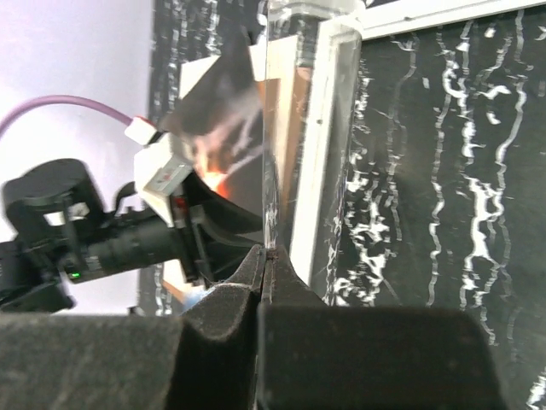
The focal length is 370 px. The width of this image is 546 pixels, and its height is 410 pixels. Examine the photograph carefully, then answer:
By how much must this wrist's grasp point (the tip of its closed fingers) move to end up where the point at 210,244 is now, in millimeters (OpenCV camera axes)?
(-57, 19, 204)

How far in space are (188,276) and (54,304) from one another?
0.118 metres

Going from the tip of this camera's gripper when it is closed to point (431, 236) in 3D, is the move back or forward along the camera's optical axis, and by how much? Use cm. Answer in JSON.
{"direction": "forward", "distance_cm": 16.9}

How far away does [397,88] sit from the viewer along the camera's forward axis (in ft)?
1.140

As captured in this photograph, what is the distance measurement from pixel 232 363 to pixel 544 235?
0.280 meters

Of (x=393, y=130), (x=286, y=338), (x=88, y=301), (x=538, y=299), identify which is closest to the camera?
(x=286, y=338)

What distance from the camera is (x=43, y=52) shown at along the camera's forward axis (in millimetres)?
698

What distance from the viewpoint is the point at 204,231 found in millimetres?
342

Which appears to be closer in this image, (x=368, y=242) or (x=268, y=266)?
(x=268, y=266)

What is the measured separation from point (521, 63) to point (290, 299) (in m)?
0.286

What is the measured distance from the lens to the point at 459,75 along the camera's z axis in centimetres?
30.2

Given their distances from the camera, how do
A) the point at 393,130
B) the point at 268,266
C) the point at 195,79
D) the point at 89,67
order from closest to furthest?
the point at 268,266
the point at 393,130
the point at 195,79
the point at 89,67

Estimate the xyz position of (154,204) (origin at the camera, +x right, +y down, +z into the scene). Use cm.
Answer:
(-10.1, 0.0, 32.2)

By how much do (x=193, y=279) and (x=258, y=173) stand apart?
0.183m

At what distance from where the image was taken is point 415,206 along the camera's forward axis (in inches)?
13.03

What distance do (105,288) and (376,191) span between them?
0.679 m

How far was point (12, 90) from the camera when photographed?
675 millimetres

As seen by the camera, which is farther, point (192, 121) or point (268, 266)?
point (192, 121)

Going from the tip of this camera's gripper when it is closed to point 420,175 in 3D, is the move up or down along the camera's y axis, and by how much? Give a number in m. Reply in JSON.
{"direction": "up", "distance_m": 0.046}

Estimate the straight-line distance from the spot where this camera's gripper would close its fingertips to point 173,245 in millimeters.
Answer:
224

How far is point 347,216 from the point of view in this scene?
0.390m

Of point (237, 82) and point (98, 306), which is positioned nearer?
point (237, 82)

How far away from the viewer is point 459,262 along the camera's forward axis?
300mm

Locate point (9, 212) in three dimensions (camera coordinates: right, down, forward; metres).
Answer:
(-0.205, 0.006, 0.293)

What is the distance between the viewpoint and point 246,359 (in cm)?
7.6

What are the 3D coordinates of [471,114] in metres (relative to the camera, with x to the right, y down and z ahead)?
(0.162, -0.074, 0.294)

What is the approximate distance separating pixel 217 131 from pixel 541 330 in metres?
0.480
